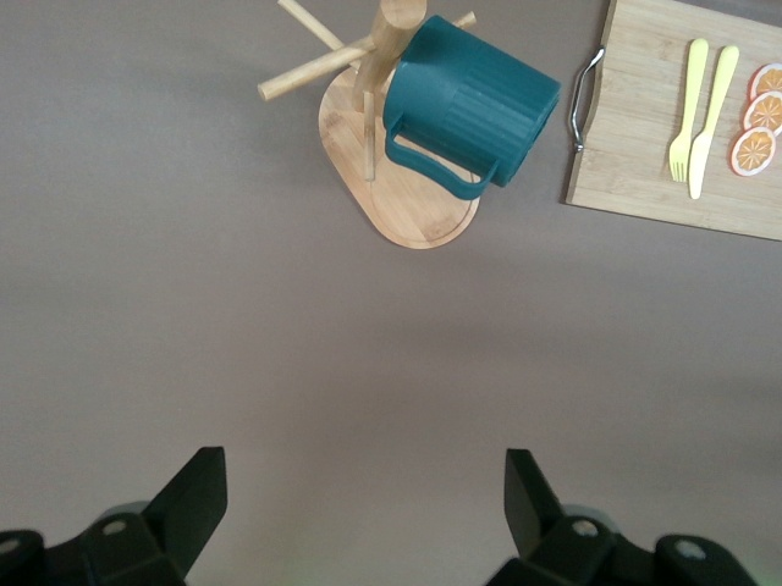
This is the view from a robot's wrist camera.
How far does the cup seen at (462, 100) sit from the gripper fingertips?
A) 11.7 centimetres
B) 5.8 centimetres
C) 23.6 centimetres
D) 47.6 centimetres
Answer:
C
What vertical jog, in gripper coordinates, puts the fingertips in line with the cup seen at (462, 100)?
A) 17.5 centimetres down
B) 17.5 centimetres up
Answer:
B
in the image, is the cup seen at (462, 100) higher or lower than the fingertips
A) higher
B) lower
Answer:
A
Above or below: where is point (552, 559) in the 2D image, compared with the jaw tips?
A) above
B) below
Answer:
B
